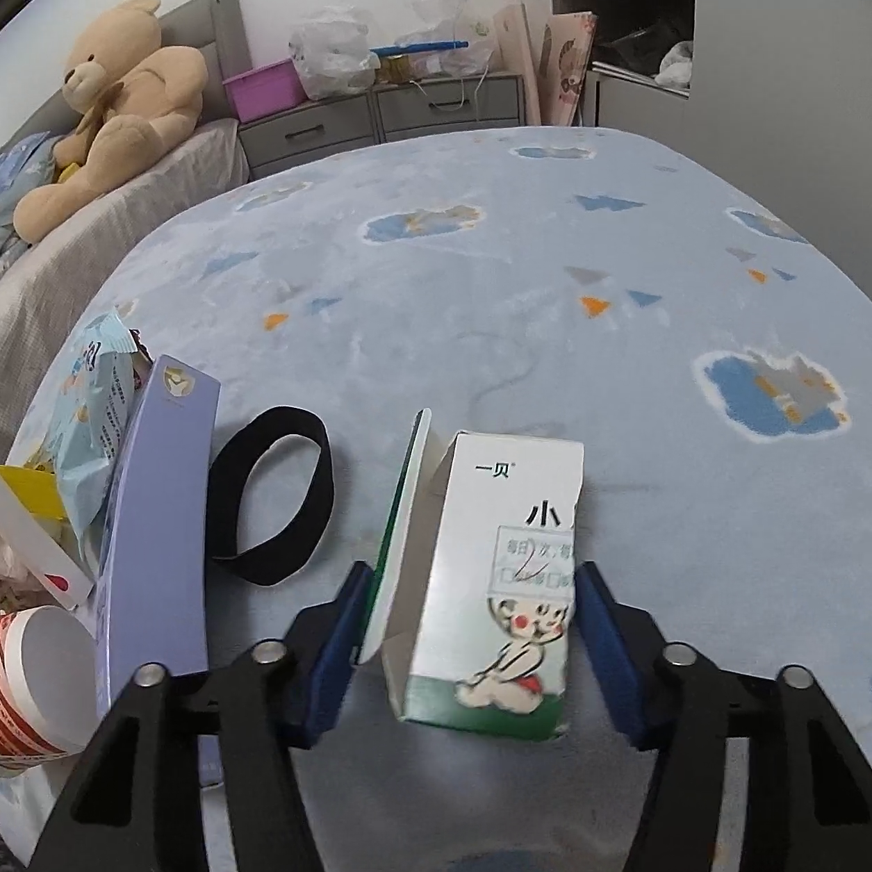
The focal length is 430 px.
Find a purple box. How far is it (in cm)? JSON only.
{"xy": [151, 557], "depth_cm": 9.3}
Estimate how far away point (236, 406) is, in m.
0.175
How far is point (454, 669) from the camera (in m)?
0.091
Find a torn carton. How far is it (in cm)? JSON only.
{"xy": [472, 604], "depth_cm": 9.9}
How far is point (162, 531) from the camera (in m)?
0.100
